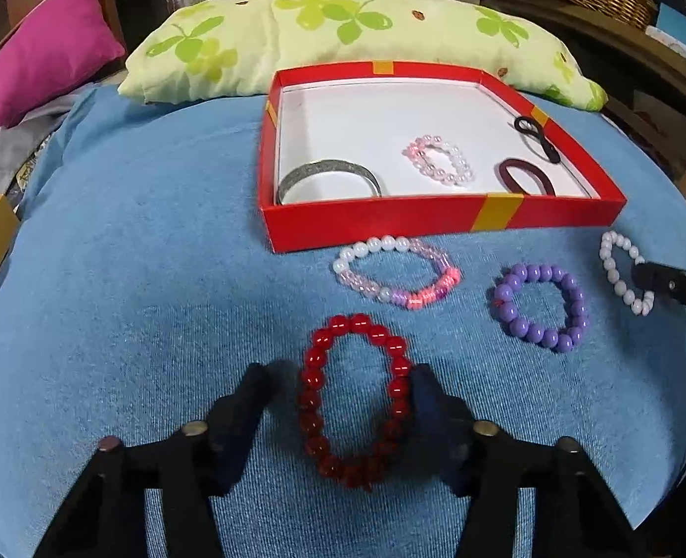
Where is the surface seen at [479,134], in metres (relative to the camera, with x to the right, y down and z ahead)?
(0.123, -0.130, 0.231)

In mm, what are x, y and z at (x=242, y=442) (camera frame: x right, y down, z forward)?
(-31, 50, 80)

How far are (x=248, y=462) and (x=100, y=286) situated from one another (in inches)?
5.85

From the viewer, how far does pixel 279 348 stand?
0.130m

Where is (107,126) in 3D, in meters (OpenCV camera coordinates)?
(-0.365, -0.246, 0.322)

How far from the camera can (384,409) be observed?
0.377ft

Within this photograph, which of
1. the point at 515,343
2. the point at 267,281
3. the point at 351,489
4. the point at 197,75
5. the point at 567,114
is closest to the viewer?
the point at 351,489

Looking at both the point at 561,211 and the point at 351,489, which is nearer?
the point at 351,489

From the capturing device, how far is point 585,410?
103 mm

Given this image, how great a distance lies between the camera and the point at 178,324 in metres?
0.136

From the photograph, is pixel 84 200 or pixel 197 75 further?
pixel 197 75

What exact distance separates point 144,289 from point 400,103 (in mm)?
278

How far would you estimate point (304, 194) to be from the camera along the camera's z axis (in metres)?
0.184

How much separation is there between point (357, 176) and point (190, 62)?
0.285 m

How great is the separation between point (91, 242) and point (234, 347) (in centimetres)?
16.9

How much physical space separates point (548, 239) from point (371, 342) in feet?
0.449

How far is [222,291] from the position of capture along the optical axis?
0.147m

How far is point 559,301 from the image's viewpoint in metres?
0.138

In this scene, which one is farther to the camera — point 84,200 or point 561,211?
point 84,200

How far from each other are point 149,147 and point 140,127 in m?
0.101

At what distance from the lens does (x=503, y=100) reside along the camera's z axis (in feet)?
0.923

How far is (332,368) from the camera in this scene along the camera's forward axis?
125 millimetres

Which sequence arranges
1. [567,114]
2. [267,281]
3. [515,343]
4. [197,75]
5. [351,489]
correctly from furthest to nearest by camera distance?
1. [567,114]
2. [197,75]
3. [267,281]
4. [515,343]
5. [351,489]
